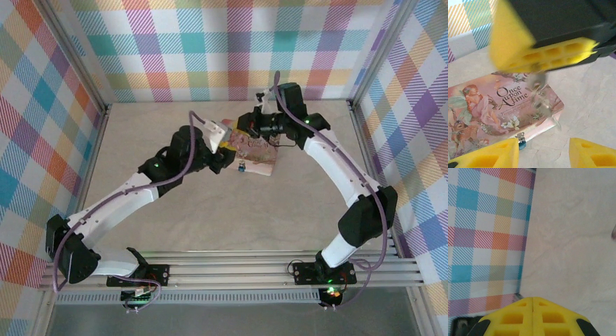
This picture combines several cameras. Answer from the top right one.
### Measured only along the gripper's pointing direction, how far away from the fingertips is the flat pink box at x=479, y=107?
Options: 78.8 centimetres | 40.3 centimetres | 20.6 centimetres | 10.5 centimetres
20.6 centimetres

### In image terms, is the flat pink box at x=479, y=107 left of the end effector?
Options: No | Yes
Yes

